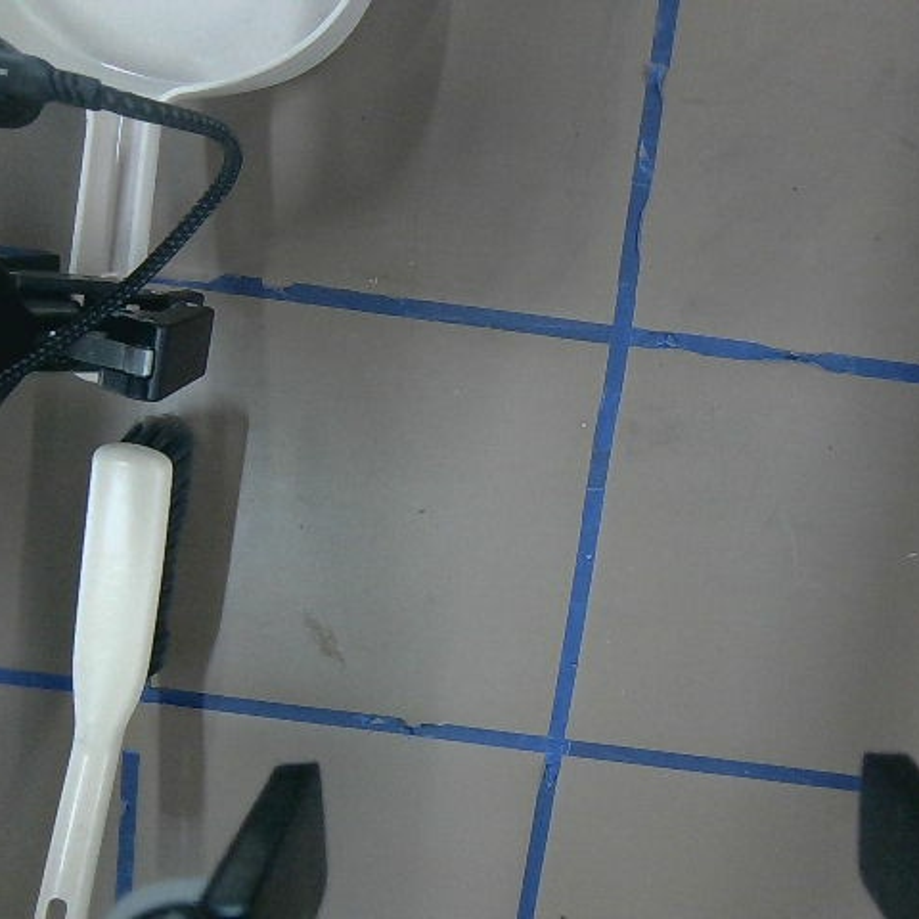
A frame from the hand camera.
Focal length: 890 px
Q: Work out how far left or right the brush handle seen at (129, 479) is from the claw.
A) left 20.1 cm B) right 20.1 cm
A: A)
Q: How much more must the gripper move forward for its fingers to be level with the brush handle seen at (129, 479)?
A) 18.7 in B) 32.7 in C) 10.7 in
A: C)
